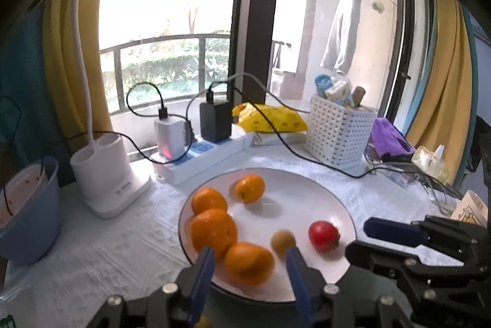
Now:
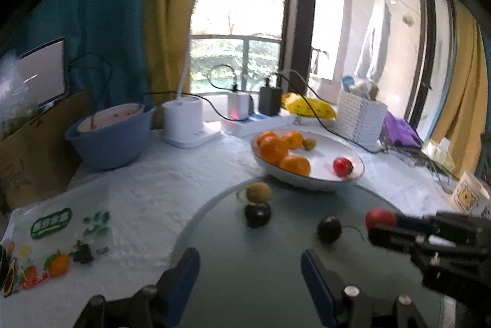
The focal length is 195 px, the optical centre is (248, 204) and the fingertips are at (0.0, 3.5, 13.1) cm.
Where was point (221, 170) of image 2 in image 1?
[145, 264]
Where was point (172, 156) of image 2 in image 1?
[90, 237]
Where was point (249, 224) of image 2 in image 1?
out of view
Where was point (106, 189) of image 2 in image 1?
[33, 297]
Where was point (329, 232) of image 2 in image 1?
out of view
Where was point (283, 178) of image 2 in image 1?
[231, 294]
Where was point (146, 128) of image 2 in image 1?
[55, 203]
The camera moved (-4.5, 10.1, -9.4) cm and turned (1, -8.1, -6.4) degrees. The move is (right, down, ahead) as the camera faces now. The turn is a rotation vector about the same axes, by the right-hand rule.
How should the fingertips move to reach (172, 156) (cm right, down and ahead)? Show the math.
Same point in image 1: (90, 237)
Lens distortion: too large to triangulate
Depth by eye: about 29.4 cm
Right of the camera: about -12.4 cm
Down from the camera: about -7.7 cm
From the fingertips = (right, down, depth) - fingertips = (-12.4, -7.7, 29.4) - (0.0, 3.5, 13.1) = (-12.4, -11.2, 16.3) cm
If I closed now, would that point be between the fingertips? no
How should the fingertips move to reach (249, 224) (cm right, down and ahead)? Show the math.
Same point in image 1: out of view, so can't triangulate
Depth by eye: about 19.7 cm
Right of the camera = (x - centre x) * depth / focal length = (249 - 248) * 19.7 / 195 = 0.1 cm
Down from the camera = (y - centre y) * depth / focal length = (224 - 204) * 19.7 / 195 = 2.0 cm
From the fingertips = (right, down, depth) - fingertips = (0.1, 2.0, 19.7) - (0.0, 3.5, 13.1) = (0.1, -1.5, 6.6) cm
If I closed now, would that point be between the fingertips? no
